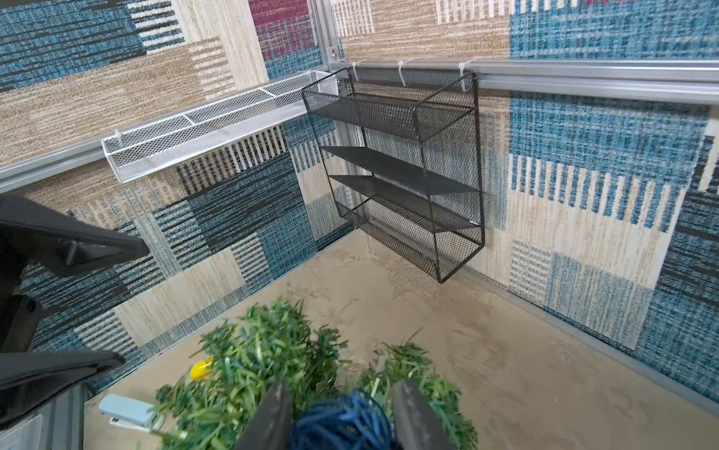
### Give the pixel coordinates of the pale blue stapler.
(x=129, y=411)

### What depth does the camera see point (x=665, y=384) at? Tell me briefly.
Close to 19.0 in.

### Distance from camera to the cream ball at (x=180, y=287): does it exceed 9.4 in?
The camera can't see the cream ball from here.

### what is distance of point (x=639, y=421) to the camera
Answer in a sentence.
The camera is 17.8 in from point (x=639, y=421).

